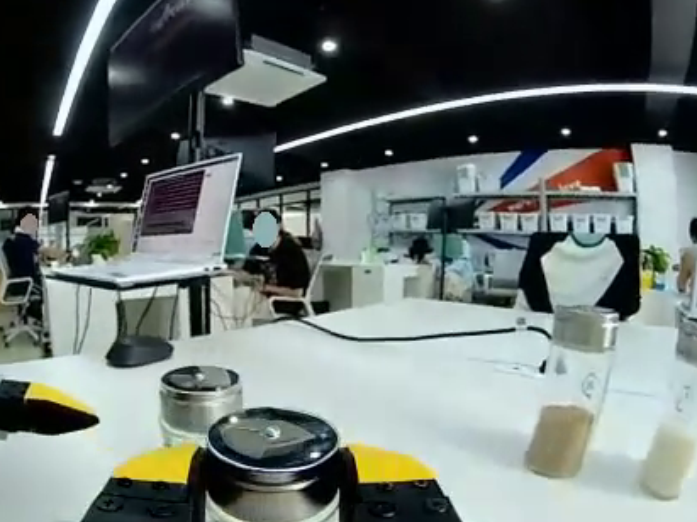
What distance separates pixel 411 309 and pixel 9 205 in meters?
6.808

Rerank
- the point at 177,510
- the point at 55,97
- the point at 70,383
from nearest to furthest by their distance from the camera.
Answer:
the point at 177,510
the point at 70,383
the point at 55,97

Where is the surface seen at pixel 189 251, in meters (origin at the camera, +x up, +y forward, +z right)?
(0.023, 0.712, -0.338)

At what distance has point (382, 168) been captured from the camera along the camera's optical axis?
5703 mm

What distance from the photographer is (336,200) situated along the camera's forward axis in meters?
5.705

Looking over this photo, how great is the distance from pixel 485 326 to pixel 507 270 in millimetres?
3825

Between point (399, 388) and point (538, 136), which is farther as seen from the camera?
point (538, 136)

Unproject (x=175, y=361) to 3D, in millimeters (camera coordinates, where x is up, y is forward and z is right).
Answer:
(-138, 435, -234)

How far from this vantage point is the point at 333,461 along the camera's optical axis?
94 mm

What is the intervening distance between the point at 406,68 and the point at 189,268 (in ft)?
12.284

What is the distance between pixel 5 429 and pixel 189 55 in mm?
733

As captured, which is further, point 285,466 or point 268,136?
point 268,136

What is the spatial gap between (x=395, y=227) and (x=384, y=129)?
5.065ft

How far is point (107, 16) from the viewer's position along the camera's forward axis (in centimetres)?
156.5

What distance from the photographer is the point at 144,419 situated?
26.2 centimetres

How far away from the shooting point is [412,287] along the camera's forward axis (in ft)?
13.030

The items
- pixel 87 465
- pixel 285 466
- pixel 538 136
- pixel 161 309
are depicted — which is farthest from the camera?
pixel 538 136

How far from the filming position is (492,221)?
16.225 ft

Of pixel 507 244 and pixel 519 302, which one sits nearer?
pixel 519 302

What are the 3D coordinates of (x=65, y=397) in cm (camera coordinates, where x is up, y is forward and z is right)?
(-8.0, 14.9, -16.2)

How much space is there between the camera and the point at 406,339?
0.595m

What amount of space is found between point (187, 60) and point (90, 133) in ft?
15.648

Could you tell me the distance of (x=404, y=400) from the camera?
0.359 metres
